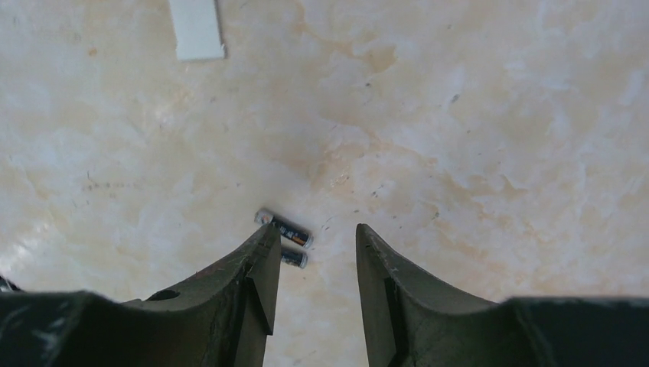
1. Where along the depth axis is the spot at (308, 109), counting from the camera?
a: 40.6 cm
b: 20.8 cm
b: 20.8 cm
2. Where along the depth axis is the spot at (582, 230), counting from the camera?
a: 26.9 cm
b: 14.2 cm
a: 26.9 cm
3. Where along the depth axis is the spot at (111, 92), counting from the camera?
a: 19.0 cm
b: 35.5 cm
a: 19.0 cm
